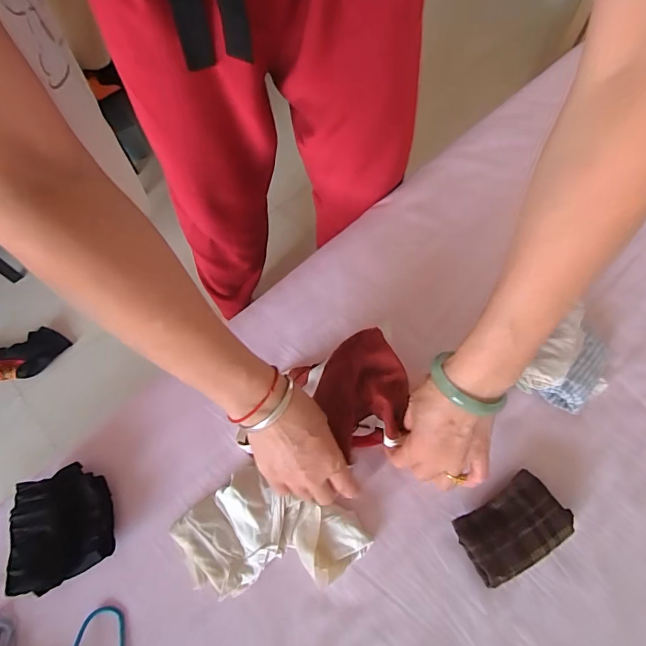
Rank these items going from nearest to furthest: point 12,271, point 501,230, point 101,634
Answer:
point 101,634, point 501,230, point 12,271

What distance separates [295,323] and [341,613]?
1.021 feet

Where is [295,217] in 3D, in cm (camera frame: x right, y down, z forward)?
(-7.4, -28.9, 111.8)

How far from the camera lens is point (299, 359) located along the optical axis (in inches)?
19.56

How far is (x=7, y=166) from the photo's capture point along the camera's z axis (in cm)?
19.7

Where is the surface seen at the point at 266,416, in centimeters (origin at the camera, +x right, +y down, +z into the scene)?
(-4.7, 7.7, 33.5)

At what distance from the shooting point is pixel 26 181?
20.5cm

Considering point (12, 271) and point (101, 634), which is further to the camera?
point (12, 271)

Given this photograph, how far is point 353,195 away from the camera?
623 mm

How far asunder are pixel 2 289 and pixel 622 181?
1.28 meters

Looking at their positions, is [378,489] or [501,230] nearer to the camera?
[378,489]

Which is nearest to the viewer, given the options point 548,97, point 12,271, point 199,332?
point 199,332

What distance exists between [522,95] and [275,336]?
0.57m

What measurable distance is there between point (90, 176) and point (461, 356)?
27.9 centimetres

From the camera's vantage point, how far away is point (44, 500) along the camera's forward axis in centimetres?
39.3

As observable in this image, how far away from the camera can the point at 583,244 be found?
24.6 centimetres

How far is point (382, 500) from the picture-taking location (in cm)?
43.1

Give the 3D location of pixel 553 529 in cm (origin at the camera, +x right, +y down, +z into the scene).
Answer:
(22.3, 20.0, 39.3)

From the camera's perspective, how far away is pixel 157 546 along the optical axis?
411mm

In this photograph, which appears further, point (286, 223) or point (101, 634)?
point (286, 223)

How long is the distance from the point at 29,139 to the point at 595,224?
31.0 cm

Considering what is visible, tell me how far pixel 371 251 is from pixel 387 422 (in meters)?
0.26

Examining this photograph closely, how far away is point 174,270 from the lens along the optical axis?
0.899 ft
